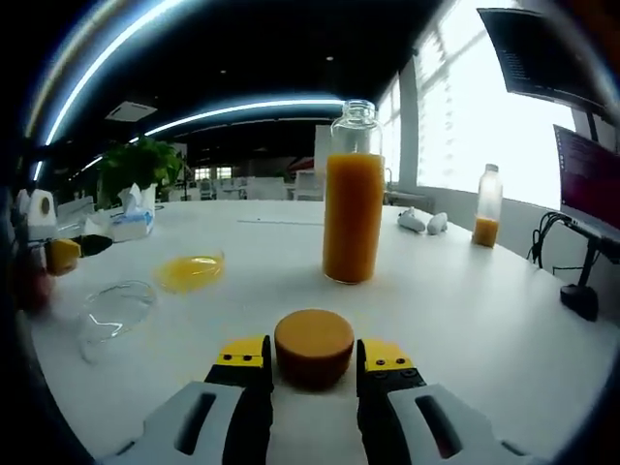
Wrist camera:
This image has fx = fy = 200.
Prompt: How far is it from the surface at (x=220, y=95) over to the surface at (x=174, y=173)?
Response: The distance from the surface at (x=220, y=95) to the surface at (x=174, y=173) is 386.7 cm.

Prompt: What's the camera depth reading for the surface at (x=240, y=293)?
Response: The range from the camera to the surface at (x=240, y=293) is 19.7 cm.

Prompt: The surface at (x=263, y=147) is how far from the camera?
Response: The depth of the surface at (x=263, y=147) is 466.1 cm.

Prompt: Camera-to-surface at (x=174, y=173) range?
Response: The photo places the surface at (x=174, y=173) at a depth of 56.4 cm.

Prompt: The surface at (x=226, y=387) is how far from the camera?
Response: The surface at (x=226, y=387) has a depth from the camera of 5.2 cm.

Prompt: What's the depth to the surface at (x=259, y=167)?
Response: The camera is separated from the surface at (x=259, y=167) by 479.8 cm.

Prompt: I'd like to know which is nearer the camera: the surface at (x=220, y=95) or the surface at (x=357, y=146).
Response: When the surface at (x=220, y=95) and the surface at (x=357, y=146) are compared by distance to the camera, the closer is the surface at (x=357, y=146).

